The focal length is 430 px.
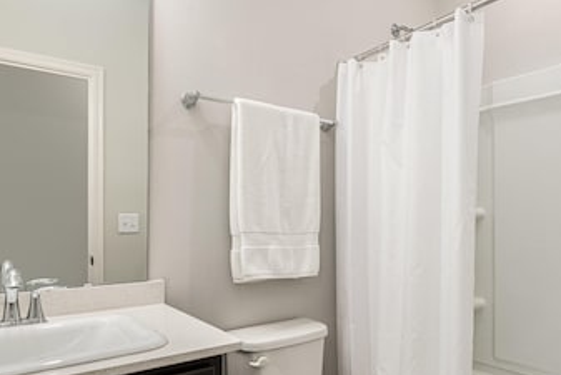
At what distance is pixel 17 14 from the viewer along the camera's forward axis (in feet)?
4.49

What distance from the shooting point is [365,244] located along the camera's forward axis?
172 centimetres

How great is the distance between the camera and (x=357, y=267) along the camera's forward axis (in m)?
1.72

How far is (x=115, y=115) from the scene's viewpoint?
1.47 metres

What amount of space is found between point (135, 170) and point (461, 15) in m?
1.17

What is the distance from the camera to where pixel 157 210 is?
4.95ft

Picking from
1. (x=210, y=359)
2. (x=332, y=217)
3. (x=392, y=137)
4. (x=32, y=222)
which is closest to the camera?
(x=210, y=359)

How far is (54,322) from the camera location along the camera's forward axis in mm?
1231

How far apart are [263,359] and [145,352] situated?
0.57m

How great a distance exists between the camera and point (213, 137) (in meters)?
1.63

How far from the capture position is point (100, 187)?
144 centimetres

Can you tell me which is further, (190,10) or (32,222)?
(190,10)

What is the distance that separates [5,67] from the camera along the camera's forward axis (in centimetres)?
135

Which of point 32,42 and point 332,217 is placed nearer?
point 32,42

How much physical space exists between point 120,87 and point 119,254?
54 centimetres

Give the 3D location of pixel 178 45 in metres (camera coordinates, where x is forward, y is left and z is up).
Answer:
(1.59, 0.34, 0.49)

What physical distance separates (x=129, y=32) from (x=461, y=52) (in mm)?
1083

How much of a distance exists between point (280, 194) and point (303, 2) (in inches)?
33.3

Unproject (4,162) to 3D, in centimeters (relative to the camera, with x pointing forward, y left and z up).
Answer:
(133, 77, 6)

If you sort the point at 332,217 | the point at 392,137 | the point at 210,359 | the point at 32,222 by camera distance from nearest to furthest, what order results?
the point at 210,359 < the point at 32,222 < the point at 392,137 < the point at 332,217

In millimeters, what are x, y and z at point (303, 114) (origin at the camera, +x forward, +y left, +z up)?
(1721, -106, 283)

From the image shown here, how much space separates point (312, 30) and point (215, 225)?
941 mm

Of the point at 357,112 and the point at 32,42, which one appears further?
the point at 357,112
